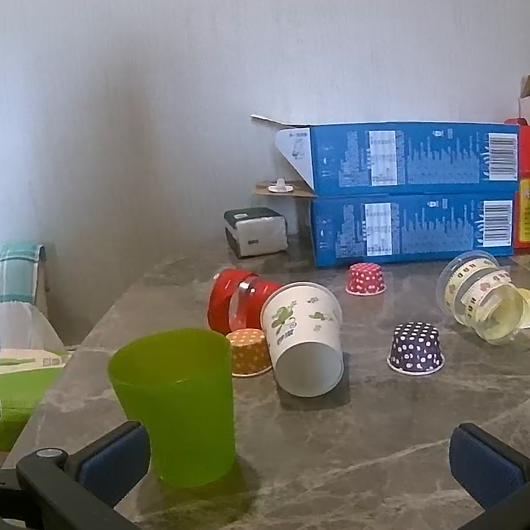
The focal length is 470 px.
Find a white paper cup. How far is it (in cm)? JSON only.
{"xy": [300, 319], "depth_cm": 36.0}
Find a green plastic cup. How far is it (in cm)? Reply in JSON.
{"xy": [191, 382], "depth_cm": 24.0}
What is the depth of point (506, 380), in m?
0.352
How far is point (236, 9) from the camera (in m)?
0.752
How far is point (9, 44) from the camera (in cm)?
72.6
